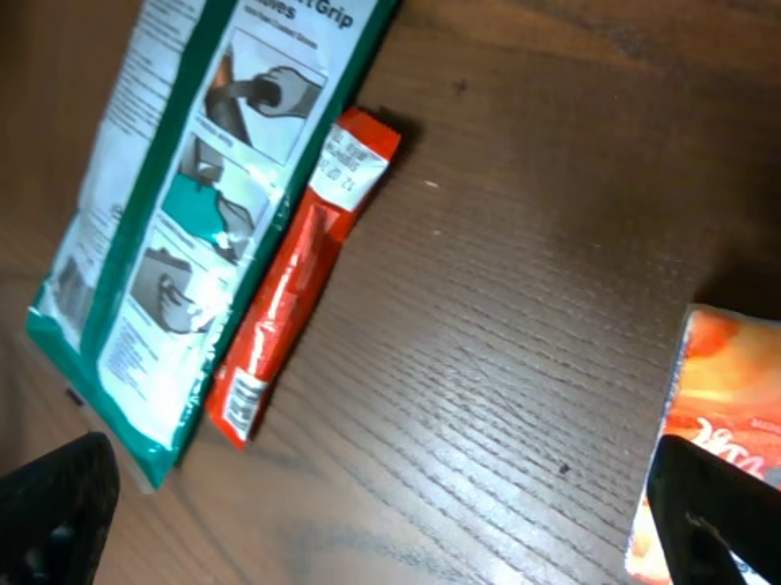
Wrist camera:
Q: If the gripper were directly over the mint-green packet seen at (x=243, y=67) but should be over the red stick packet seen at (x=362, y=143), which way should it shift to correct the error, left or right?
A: right
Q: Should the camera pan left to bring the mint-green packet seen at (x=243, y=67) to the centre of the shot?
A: yes
